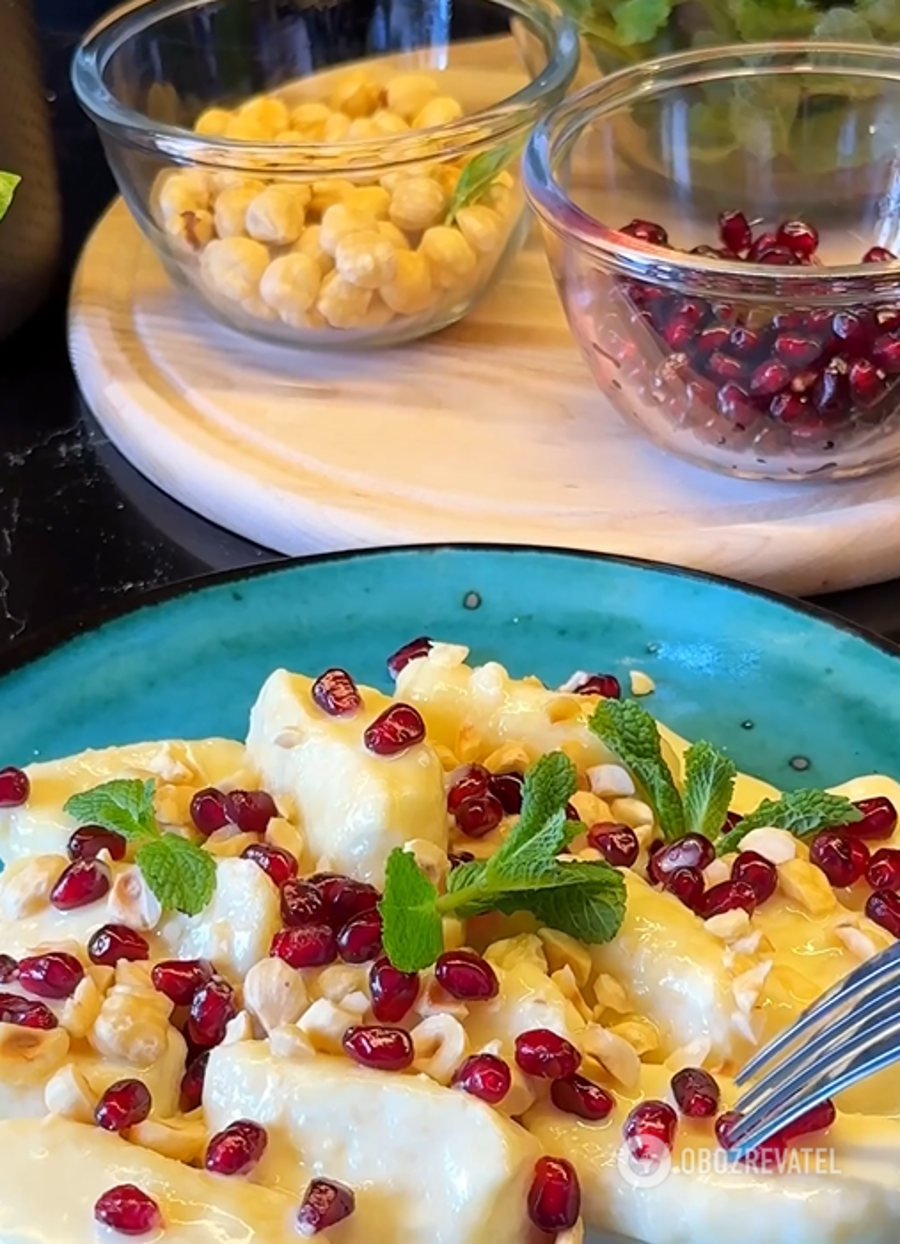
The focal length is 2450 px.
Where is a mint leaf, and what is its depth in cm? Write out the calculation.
Location: (794, 817)
Opposite edges: (716, 843), (852, 804)
Size in the image = sqrt((852 - 716)**2 + (843 - 804)**2) = 141 px
True size ~ 2.4 cm
Depth = focal length * true size / size in the image = 2450 * 2.4 / 141 = 41.7 cm
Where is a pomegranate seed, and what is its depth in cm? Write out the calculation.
Location: (554, 1195)
Opposite edges: (554, 1157), (554, 1230)
Size in the image = 1230 - 1157 = 73 px
True size ~ 1.0 cm
Depth = focal length * true size / size in the image = 2450 * 1.0 / 73 = 33.6 cm
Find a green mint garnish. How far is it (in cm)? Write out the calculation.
Location: (508, 879)
Opposite edges: (384, 929), (607, 865)
Size in the image = sqrt((607 - 384)**2 + (929 - 865)**2) = 232 px
True size ~ 3.7 cm
Depth = focal length * true size / size in the image = 2450 * 3.7 / 232 = 39.1 cm
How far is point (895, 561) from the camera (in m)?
0.522
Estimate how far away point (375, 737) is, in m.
0.408
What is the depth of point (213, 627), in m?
0.481
